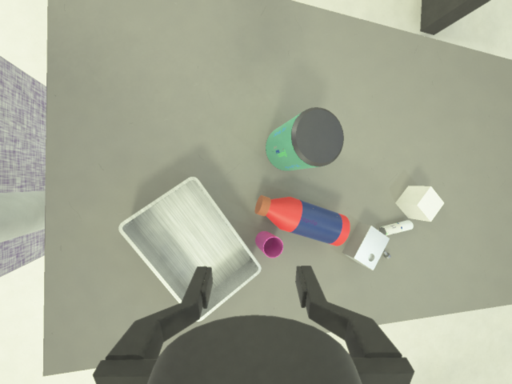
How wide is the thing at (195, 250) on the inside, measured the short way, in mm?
106 mm.

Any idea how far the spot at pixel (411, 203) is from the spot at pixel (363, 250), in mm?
131 mm.

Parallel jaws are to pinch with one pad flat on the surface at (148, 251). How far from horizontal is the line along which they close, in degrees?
0°.

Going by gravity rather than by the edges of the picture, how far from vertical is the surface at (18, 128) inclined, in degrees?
0°.

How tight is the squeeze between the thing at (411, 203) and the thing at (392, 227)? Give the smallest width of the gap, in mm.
8 mm.

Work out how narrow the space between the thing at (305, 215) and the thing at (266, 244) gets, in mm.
13 mm.

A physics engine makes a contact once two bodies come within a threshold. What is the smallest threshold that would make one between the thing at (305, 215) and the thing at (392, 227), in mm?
103 mm.

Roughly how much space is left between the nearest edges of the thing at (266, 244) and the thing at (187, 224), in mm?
15 mm.

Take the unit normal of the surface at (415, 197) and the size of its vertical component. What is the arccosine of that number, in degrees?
90°.

